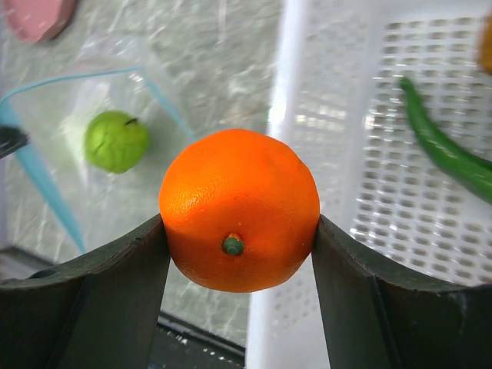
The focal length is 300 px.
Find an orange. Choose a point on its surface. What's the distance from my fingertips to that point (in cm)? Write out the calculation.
Where the fingertips would meet: at (241, 220), depth ~ 14.9 cm
Orange: at (240, 199), depth ~ 11.4 cm
Ahead = object depth - fingertip depth = 11.4 - 14.9 = -3.5 cm
Right of the fingertips ~ 0.1 cm
Down from the fingertips ~ -1.2 cm
Straight-line distance = sqrt(ahead**2 + right**2 + down**2) = sqrt((-3.5)**2 + 0.1**2 + (-1.2)**2) = 3.7 cm
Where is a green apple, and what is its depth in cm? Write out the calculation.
Position in the image: (117, 138)
Opposite edges: (102, 168), (128, 115)
Size in the image = sqrt((128 - 102)**2 + (168 - 115)**2) = 59 px
Physical size ~ 6.5 cm
Distance from the camera = focal length * physical size / size in the image = 300 * 6.5 / 59 = 33.1 cm
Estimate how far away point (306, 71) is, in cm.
19.4
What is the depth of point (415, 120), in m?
0.22
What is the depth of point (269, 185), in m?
0.12
